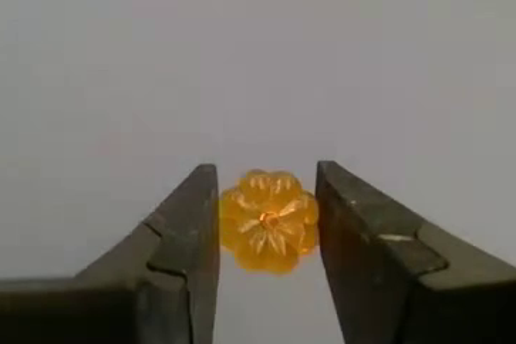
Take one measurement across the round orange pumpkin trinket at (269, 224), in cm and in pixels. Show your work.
True size ≈ 2.2 cm
Edges: (269, 172), (269, 272)
Size in the image = 272 - 172 = 100 px
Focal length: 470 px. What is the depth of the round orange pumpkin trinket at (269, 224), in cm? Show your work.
Distance from the camera = focal length × true size / size in the image = 470 × 2.2 / 100 = 10.3 cm
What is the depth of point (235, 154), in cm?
17.7
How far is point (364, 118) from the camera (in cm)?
20.5
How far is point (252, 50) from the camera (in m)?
0.20
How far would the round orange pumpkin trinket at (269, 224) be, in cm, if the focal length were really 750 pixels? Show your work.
Distance from the camera = focal length × true size / size in the image = 750 × 2.2 / 100 = 16.5 cm
